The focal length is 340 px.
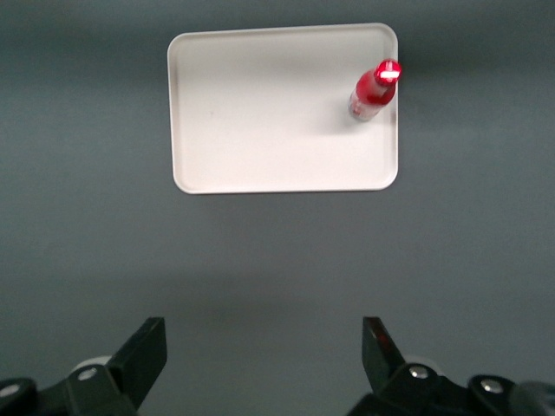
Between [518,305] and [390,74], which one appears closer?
[390,74]

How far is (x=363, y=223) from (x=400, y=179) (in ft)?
0.308

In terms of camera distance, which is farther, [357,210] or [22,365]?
[22,365]

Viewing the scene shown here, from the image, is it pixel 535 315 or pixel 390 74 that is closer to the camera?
pixel 390 74

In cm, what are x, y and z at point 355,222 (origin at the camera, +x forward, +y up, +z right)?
(56.7, -2.3, 12.6)

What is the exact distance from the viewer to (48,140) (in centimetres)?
58.0

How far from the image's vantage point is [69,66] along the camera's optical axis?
0.565 meters

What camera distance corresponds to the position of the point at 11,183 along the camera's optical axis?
1.940 feet

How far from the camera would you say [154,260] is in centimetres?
59.2

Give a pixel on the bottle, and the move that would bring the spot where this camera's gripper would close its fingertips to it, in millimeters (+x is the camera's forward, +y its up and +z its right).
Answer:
[372,90], offset (256, 199, 122)

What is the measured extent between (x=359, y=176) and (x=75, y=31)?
0.537 meters

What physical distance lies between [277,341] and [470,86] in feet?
1.770

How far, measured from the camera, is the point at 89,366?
10.3 centimetres

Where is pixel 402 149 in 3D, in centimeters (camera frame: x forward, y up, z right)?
(55.0, 9.8, 20.0)

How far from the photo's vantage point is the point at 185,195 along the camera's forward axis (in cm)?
57.8

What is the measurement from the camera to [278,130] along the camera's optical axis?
0.557m

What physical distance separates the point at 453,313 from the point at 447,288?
0.152 ft

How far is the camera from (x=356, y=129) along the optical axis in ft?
1.807
